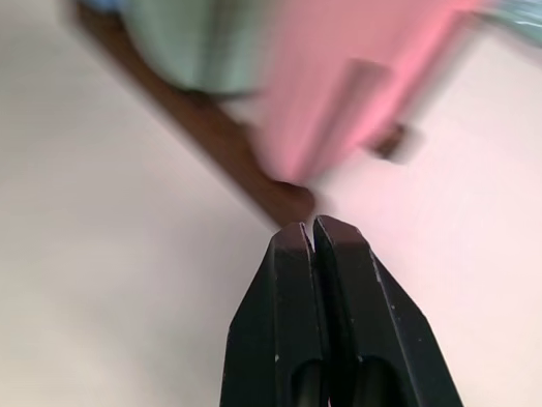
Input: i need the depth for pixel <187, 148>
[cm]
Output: 23.6 centimeters
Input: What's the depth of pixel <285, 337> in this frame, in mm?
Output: 60 millimeters
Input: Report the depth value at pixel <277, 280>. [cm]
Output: 7.0 centimeters
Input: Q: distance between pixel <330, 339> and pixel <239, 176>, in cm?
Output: 15.1 centimeters
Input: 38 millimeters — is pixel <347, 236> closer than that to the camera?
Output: No
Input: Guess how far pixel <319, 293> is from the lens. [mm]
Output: 74 millimeters
